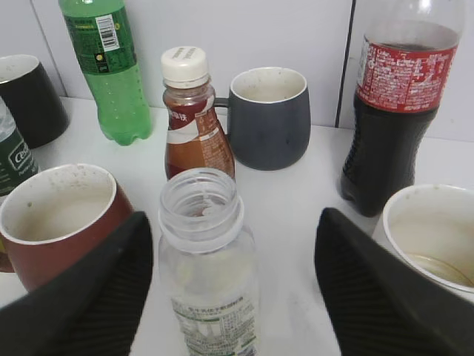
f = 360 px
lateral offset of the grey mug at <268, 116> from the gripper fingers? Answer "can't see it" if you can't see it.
right: 0.035 meters
